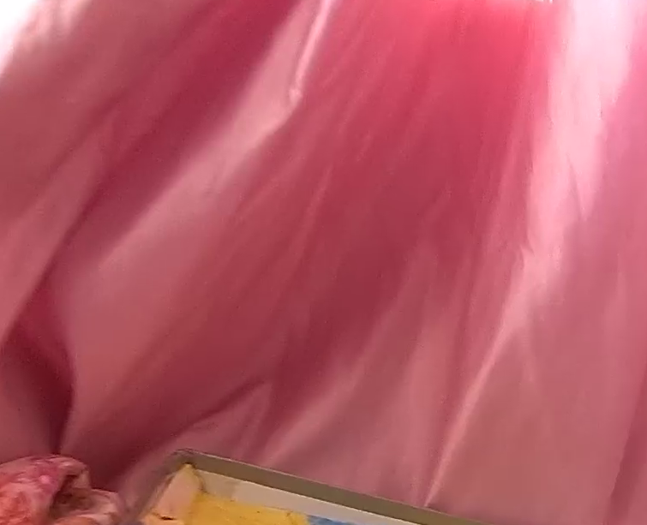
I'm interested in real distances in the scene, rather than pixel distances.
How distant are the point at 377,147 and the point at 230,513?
341 millimetres

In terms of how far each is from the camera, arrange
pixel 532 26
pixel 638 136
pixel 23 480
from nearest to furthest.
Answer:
1. pixel 23 480
2. pixel 638 136
3. pixel 532 26

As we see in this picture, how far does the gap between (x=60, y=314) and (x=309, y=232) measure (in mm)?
228

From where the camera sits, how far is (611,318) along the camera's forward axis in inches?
17.29

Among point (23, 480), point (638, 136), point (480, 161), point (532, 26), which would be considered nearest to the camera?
point (23, 480)

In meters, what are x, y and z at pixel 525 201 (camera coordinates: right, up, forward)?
(0.151, 0.049, 0.466)

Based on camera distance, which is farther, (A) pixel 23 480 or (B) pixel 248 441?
(B) pixel 248 441

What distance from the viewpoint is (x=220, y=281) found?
472mm

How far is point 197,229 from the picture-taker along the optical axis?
414 mm

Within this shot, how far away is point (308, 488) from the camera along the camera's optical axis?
1.560 ft

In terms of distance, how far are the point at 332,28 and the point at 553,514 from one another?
400 mm

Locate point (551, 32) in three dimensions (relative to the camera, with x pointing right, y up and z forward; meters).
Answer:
(0.179, 0.190, 0.469)

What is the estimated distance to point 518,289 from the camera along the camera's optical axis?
1.494ft

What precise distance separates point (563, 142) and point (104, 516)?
0.426 meters

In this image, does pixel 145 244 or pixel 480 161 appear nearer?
pixel 145 244

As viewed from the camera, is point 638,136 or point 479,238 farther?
point 479,238

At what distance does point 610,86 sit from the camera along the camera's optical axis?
1.410 ft

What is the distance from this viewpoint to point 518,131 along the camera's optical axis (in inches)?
19.11

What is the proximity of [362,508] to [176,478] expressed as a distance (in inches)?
5.77

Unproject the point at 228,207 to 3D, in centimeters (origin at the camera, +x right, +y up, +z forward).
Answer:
(-6.2, 3.7, 41.7)

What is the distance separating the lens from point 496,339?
46.1 centimetres

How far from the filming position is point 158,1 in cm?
39.5

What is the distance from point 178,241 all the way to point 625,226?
31.3 centimetres
